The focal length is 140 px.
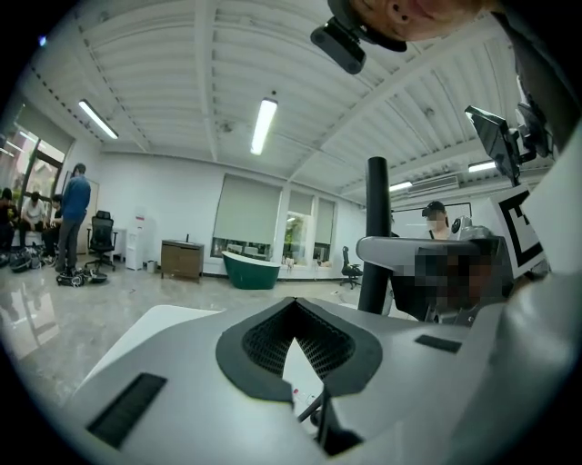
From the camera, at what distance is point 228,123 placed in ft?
5.037

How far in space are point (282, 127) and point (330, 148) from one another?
96.6 centimetres

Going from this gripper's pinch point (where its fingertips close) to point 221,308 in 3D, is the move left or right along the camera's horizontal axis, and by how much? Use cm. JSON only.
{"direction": "left", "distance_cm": 101.7}

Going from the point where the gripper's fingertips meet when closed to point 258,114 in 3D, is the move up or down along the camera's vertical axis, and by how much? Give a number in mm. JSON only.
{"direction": "up", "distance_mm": 1472}

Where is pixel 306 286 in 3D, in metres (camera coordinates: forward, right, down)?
(3.264, 0.327, 1.405)

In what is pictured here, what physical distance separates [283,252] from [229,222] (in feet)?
5.099

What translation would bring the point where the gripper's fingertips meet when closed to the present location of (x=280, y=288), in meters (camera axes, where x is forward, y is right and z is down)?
(2.794, -0.301, 1.241)

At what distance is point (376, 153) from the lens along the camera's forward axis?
2.185 m

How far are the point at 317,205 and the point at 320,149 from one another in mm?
1991

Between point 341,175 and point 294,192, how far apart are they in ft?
4.404

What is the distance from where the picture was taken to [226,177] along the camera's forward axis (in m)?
3.082

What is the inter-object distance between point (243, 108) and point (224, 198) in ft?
6.713

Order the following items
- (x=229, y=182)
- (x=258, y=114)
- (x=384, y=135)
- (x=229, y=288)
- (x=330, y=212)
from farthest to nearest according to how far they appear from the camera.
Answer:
(x=330, y=212)
(x=229, y=182)
(x=229, y=288)
(x=384, y=135)
(x=258, y=114)

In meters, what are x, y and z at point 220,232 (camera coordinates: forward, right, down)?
(3.020, -1.728, 0.043)

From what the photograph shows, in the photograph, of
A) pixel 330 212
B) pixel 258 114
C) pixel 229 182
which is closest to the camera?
pixel 258 114

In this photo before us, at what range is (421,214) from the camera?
1.581 metres

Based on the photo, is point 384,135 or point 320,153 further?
point 320,153

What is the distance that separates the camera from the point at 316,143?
221.8 cm

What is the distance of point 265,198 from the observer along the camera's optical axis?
11.450 ft

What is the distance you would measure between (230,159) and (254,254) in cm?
239.3

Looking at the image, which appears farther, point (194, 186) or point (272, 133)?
point (194, 186)

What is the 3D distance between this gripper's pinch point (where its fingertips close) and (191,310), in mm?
882

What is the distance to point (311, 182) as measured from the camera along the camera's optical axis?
3697 millimetres

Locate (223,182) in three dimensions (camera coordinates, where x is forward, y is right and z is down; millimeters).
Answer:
(3028, -1713, -1174)

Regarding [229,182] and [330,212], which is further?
[330,212]

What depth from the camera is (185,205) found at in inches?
104.91

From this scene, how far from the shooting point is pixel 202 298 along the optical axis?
1741 mm
